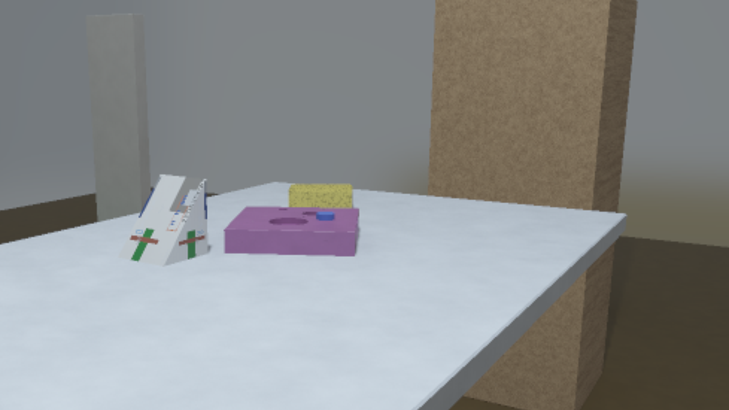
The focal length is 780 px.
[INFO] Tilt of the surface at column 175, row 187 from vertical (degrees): 40
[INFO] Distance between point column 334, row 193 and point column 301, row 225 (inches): 11
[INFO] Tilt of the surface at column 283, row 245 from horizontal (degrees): 90
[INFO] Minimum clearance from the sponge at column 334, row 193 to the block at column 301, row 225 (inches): 5
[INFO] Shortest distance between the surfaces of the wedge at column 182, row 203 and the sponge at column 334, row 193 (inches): 12
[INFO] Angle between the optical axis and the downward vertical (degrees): 80
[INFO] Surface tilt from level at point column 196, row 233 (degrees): 90
